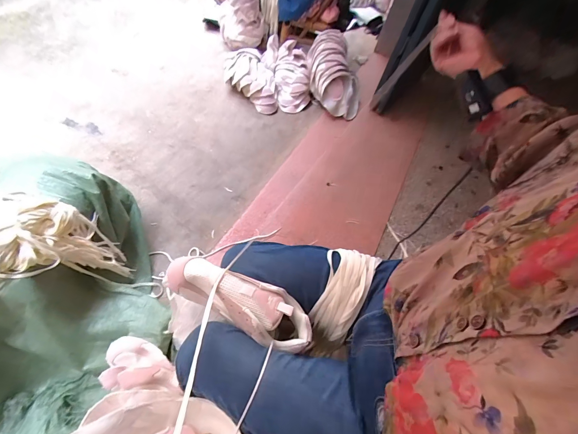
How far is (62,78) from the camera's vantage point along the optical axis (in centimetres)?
149.2

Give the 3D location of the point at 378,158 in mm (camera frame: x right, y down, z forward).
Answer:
(483, -318, 1517)

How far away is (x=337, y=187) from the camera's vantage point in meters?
1.23

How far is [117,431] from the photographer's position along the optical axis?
369 millimetres

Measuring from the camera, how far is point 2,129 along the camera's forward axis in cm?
126.6

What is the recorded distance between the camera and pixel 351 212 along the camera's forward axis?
47.36 inches

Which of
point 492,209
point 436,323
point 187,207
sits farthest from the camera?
point 187,207

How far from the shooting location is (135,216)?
3.045 feet

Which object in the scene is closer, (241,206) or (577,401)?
(577,401)

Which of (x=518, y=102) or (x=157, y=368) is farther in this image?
(x=157, y=368)

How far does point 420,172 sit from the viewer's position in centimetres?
133.7

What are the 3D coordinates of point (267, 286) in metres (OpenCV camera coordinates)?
(-0.035, 0.111, 0.455)

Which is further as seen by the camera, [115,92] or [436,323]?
[115,92]

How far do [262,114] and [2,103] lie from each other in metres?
1.25

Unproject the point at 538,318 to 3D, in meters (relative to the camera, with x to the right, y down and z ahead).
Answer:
(0.158, 0.064, 0.179)

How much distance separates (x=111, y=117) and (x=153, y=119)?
0.21 m

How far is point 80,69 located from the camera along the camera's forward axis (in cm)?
154.2

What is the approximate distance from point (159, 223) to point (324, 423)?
2.842 ft

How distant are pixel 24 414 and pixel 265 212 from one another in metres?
0.82

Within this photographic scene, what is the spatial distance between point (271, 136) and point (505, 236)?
4.144ft

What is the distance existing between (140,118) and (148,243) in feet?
2.53

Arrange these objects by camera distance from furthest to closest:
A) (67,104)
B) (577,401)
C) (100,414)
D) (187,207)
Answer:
(67,104) → (187,207) → (100,414) → (577,401)

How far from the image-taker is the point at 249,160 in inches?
49.35
